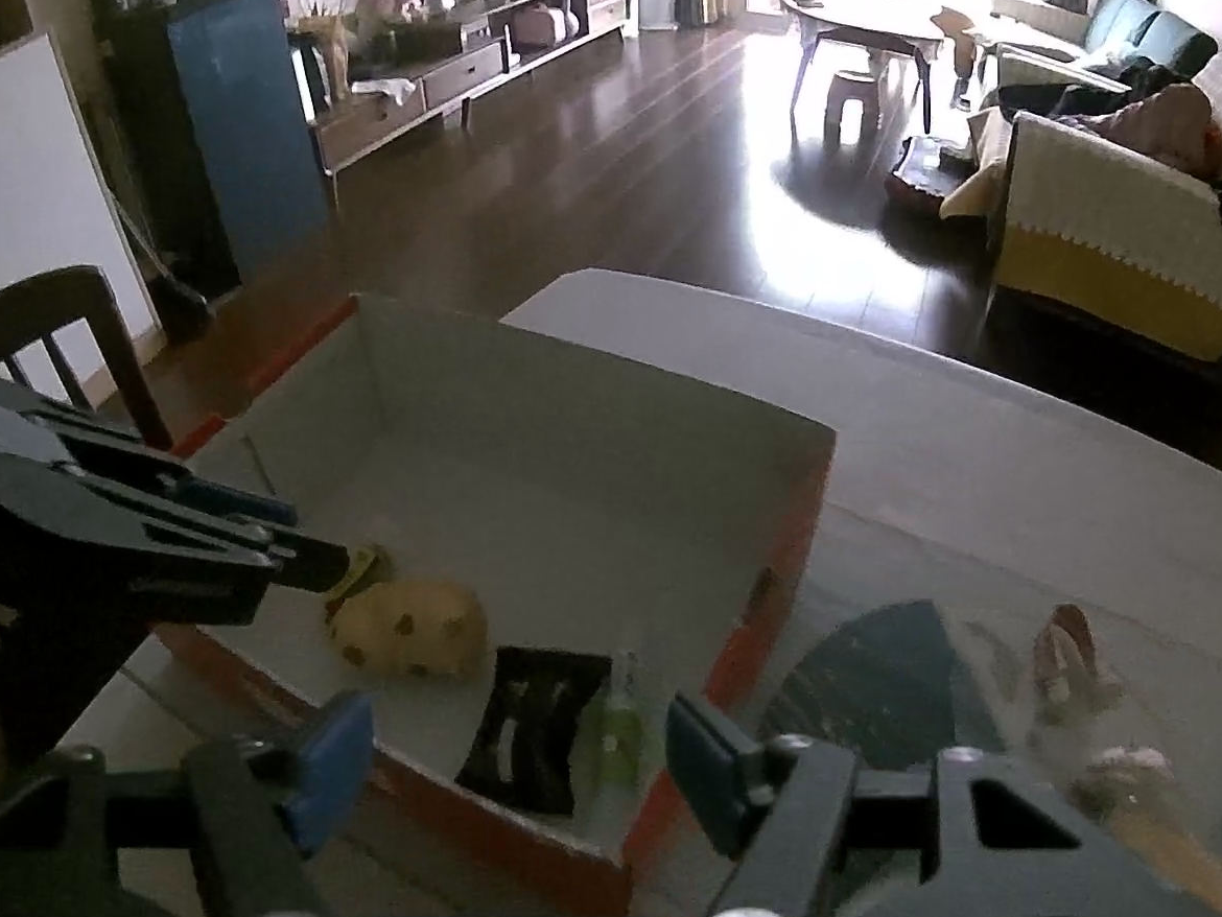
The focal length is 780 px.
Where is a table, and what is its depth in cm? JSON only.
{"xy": [1061, 483], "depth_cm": 41.6}
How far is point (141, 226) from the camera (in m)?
2.066
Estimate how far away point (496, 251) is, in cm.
212.7
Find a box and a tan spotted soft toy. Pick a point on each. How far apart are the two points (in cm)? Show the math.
Box: pixel (295, 366), depth ≈ 39.7 cm
Tan spotted soft toy: pixel (415, 629), depth ≈ 34.7 cm
Difference in the image plane ≈ 15.1 cm
Depth difference = 39.7 - 34.7 = 5.0 cm
Straight-line distance = sqrt(difference in the image plane^2 + depth difference^2) = sqrt(15.1^2 + 5.0^2) = 15.9 cm
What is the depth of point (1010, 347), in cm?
164.0
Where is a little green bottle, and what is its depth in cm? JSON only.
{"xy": [620, 730], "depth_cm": 33.0}
